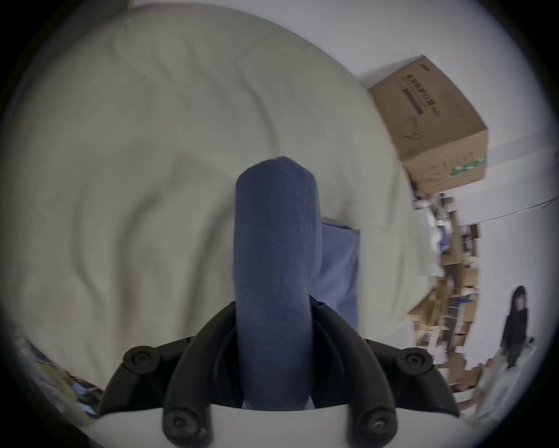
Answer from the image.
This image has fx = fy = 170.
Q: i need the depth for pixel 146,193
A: 127 mm.
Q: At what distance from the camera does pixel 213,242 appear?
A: 156 mm.
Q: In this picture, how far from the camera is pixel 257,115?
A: 211 mm.
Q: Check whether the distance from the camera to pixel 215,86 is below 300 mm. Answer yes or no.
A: Yes.
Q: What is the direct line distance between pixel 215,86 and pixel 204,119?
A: 79 mm.
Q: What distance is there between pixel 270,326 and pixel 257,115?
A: 255 mm.
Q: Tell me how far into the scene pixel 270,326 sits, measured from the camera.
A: 64 mm.
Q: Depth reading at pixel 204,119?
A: 168 mm.
